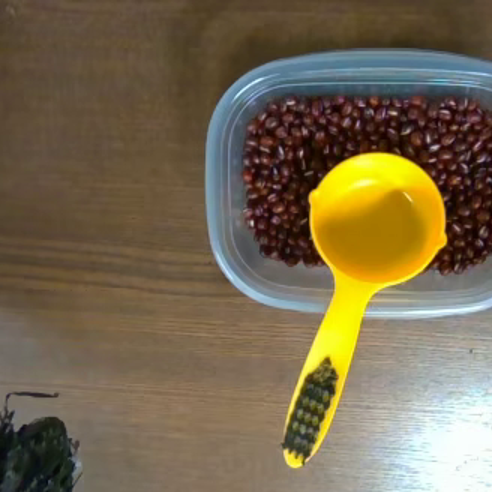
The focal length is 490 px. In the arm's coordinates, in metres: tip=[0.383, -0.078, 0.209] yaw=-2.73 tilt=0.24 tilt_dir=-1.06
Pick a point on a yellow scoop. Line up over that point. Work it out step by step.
Yellow scoop: pixel (375, 218)
Where the gripper would land: (317, 267)
Error right in the picture ≈ 0.029 m
Error up in the picture ≈ 0.031 m
Picture right, in the arm's axes = (cos(yaw), sin(yaw)) = (cos(-2.73), sin(-2.73)) = (-0.916, -0.400)
Picture up, in the arm's axes = (-sin(yaw), cos(yaw)) = (0.400, -0.916)
Move = error right · picture right + error up · picture up = 0.029 · (-0.916, -0.400) + 0.031 · (0.400, -0.916) = (-0.014, -0.040) m
Goal = tip + move = (0.383, -0.078) + (-0.014, -0.040) = (0.369, -0.118) m
Length of the move = √((-0.014)² + (-0.040)²) = 0.042 m
Lined up before moving (within 0.02 m)? 0.042 ≥ 0.02, so no
